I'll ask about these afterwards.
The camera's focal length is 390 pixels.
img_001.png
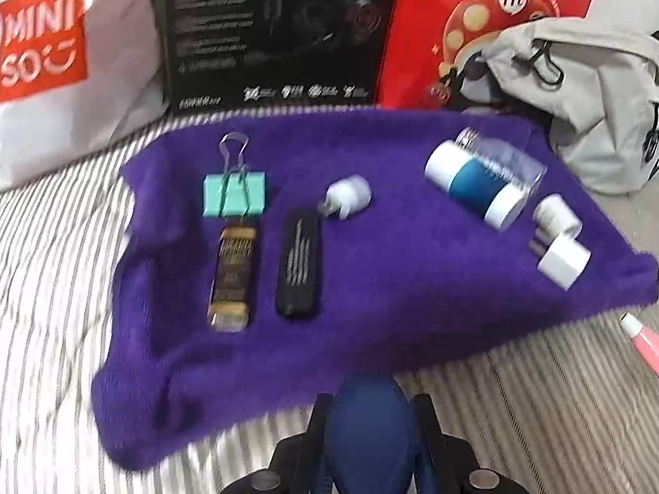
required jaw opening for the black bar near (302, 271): 1.0 in
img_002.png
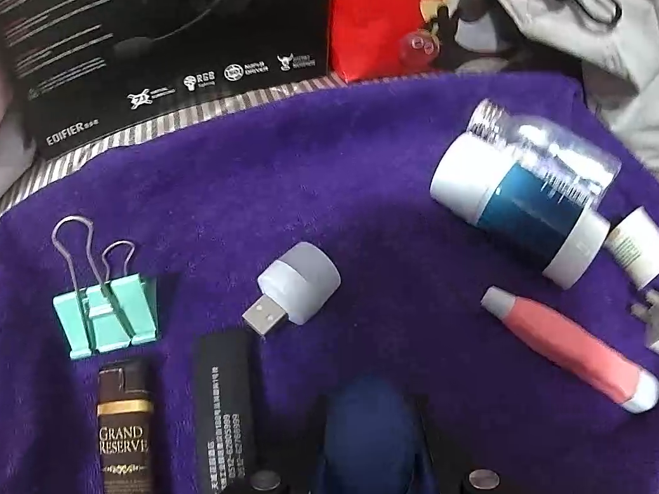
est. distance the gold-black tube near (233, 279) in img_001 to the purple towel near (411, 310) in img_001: 4.1 in
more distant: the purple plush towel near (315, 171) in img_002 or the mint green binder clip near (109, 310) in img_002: the purple plush towel
